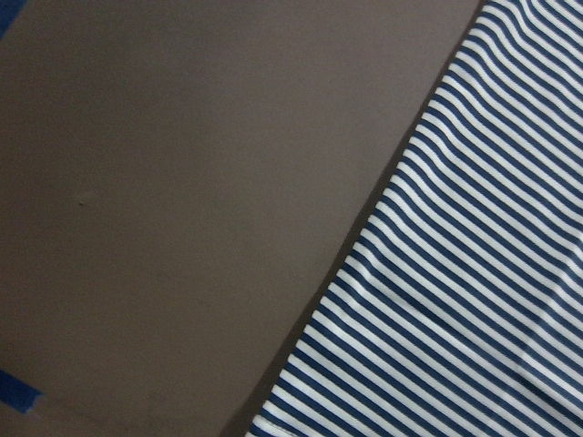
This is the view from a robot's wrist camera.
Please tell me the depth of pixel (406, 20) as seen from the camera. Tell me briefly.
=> 19.1 cm, roughly.
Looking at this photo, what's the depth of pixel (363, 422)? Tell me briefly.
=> Somewhere near 17.9 cm.
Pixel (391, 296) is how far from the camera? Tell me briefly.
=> Pixel (391, 296) sits about 18.5 cm away.
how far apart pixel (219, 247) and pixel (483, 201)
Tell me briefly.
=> 12.1 cm
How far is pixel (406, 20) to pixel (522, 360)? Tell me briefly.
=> I'd say 16.2 cm.
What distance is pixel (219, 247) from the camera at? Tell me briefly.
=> The camera is 17.9 cm from pixel (219, 247).
